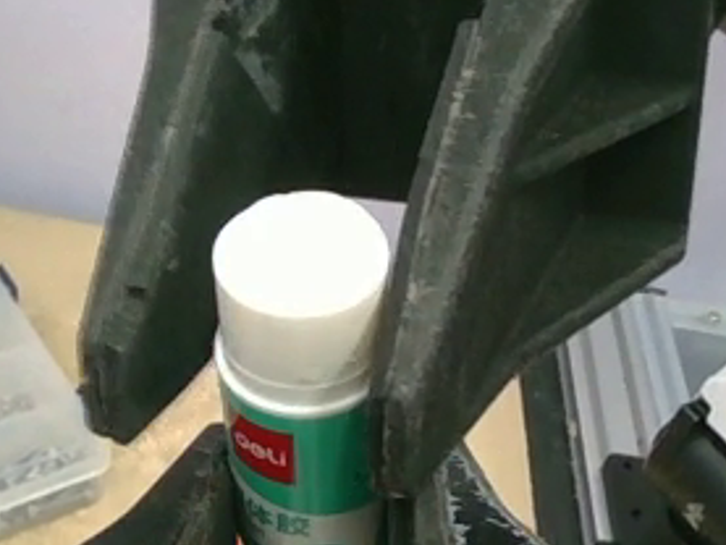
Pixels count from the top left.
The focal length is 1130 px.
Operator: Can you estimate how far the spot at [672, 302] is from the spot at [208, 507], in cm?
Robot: It's about 85.0 cm.
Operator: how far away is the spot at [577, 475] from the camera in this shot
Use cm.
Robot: The depth is 75.6 cm.
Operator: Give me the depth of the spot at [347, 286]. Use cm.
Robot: It's 11.1 cm away.
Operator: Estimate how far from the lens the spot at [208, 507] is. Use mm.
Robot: Estimated at 112 mm.
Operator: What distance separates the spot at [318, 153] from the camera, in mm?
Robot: That's 181 mm.
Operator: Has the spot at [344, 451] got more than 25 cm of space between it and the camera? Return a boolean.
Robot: False
